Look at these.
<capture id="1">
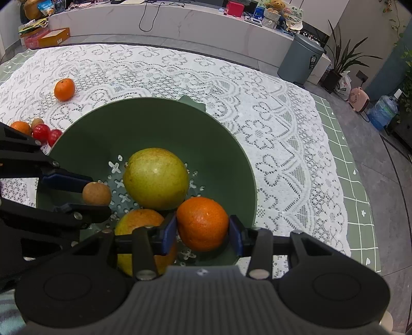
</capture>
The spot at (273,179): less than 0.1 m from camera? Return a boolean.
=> False
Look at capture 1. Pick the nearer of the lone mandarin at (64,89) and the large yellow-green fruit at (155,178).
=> The large yellow-green fruit
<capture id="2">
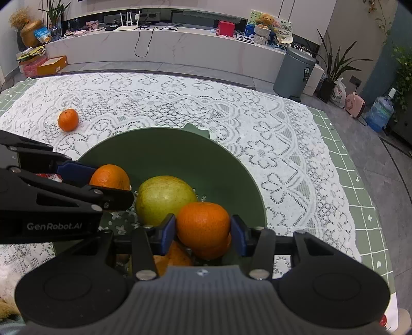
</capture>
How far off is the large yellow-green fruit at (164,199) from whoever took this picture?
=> 0.181 m
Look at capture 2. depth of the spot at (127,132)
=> 0.200 m
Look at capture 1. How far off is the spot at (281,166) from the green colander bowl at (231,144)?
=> 0.140 m
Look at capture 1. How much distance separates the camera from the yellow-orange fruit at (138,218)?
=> 0.157 m
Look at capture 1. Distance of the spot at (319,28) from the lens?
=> 1.146 m
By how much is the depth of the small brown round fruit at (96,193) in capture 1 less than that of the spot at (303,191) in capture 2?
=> 0.138 m
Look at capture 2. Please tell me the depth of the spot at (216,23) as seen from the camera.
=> 1.377 m
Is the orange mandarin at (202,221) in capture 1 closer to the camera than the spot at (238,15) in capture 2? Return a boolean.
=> True
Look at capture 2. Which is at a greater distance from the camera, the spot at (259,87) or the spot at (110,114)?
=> The spot at (259,87)
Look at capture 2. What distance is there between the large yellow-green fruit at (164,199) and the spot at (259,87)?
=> 1.509 m
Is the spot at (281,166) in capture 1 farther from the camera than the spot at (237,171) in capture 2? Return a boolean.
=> True
